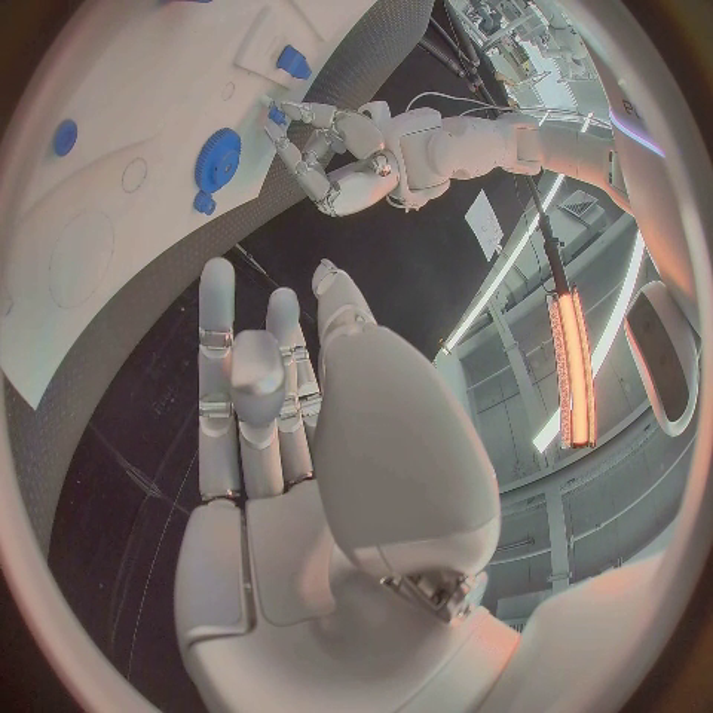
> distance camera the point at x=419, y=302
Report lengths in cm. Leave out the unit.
105.6
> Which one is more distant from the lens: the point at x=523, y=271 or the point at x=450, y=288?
point at x=523, y=271
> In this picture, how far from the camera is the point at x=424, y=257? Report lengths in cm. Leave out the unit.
96.1
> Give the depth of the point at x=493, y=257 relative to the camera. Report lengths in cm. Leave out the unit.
100.0
